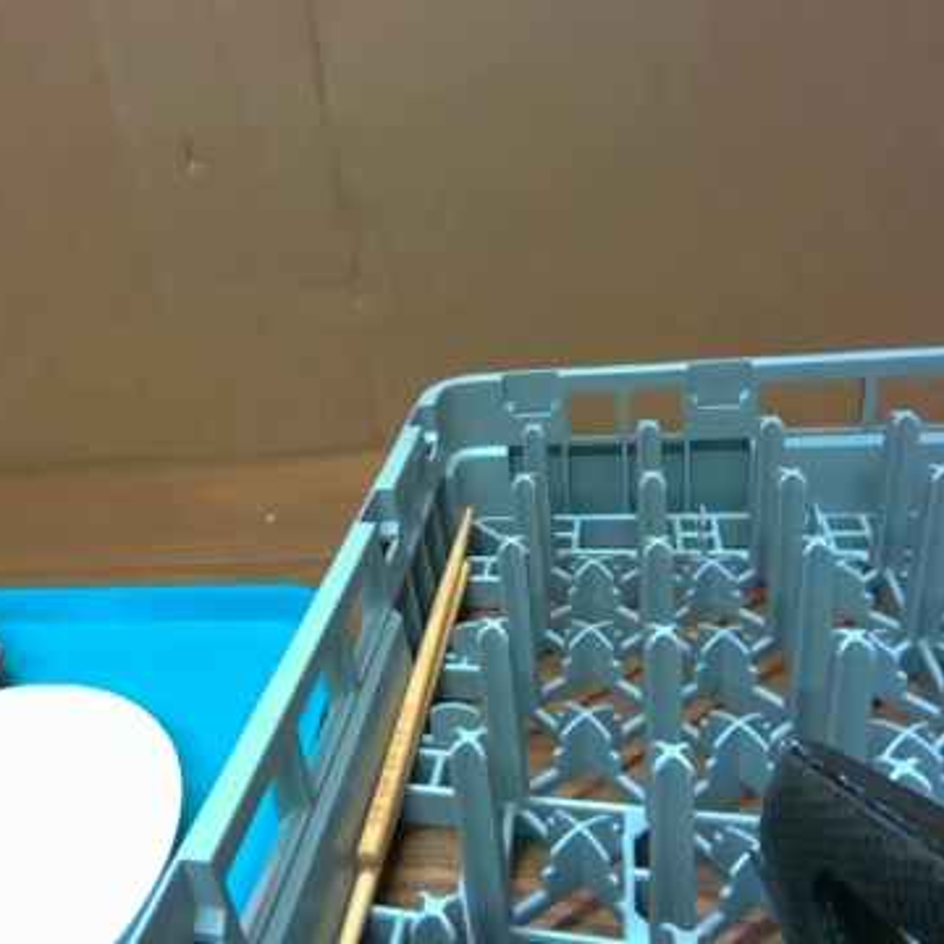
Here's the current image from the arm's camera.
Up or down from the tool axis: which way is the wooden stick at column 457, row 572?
down
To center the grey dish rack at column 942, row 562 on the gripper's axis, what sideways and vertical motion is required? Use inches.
right by 9.3 inches; down by 4.1 inches
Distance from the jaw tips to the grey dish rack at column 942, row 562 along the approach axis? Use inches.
about 8.8 inches
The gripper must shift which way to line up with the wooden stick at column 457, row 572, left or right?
right
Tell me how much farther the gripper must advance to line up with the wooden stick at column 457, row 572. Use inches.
about 11.1 inches
